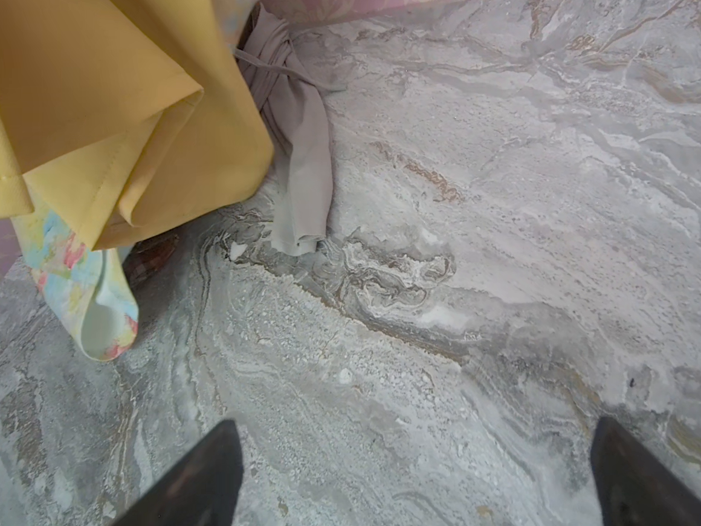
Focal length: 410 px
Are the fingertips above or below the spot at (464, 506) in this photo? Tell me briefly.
In the photo, the fingertips are above the spot at (464, 506).
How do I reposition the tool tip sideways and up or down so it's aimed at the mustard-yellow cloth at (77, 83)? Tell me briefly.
Move 0.154 m to the left and 0.051 m up.
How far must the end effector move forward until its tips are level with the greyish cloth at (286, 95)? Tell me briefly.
0.401 m along the approach axis.
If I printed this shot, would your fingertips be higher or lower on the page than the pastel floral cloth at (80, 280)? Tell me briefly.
The fingertips are lower in the shot.
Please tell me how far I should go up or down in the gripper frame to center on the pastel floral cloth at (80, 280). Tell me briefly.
It's 0.132 m down.
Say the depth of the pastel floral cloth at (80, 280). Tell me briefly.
About 0.368 m from the camera.
